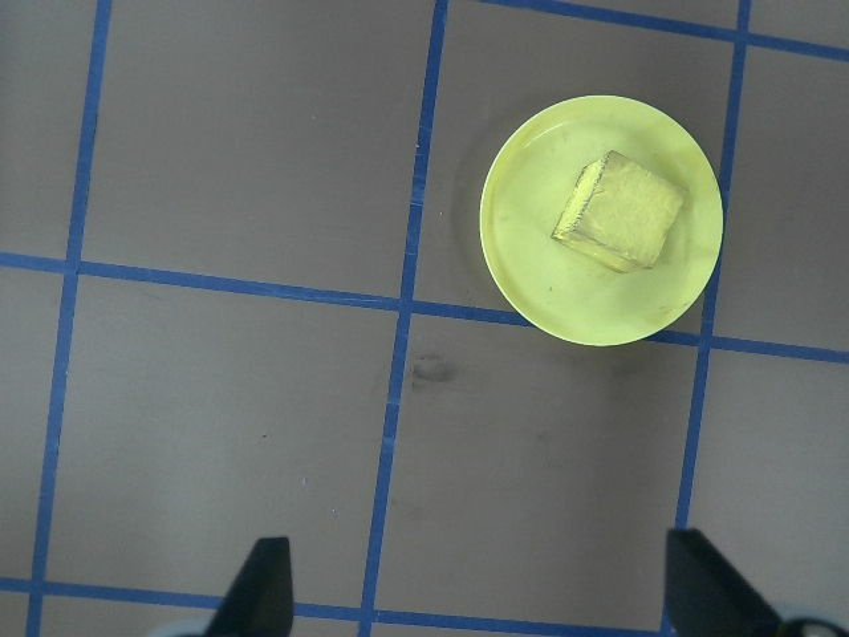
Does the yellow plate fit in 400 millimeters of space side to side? Yep.
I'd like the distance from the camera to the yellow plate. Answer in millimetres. 470 millimeters.
